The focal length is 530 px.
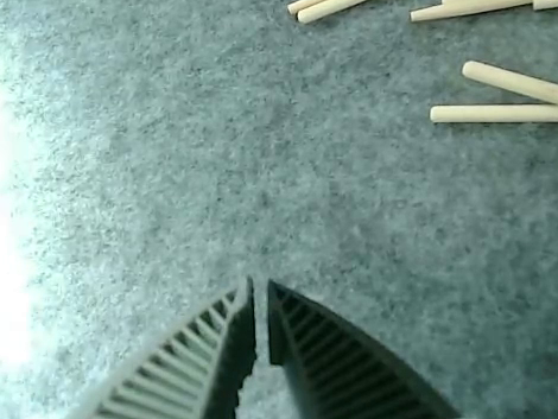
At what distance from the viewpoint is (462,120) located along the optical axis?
0.171 meters

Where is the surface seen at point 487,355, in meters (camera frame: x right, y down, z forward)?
(0.057, 0.040, 0.144)

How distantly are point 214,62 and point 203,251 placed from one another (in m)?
0.081

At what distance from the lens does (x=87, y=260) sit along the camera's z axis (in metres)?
0.202

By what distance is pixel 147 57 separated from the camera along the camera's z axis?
234mm

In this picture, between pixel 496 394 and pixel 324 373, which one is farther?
pixel 496 394

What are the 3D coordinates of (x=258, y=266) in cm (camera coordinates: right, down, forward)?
(-0.7, 1.9, 17.7)

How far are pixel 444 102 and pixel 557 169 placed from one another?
4.2 cm

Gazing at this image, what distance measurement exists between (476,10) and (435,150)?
0.056 m

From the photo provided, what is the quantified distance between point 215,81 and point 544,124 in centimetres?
12.2

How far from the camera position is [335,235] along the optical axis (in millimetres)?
172

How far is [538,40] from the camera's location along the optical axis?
0.571ft

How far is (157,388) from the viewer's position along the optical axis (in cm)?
9.2

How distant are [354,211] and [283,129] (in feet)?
0.143

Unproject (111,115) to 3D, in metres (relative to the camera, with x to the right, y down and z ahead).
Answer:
(-0.070, -0.039, 0.227)

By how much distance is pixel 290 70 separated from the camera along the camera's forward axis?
8.04 inches

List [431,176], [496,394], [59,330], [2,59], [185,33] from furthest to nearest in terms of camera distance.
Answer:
[2,59]
[185,33]
[59,330]
[431,176]
[496,394]

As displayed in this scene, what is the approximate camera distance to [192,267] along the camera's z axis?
0.609 ft

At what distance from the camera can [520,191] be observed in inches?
6.18

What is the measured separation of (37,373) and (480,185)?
160 millimetres

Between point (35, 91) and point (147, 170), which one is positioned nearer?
point (147, 170)

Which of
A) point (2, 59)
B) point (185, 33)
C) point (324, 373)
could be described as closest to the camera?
point (324, 373)

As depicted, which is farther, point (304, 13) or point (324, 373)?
point (304, 13)
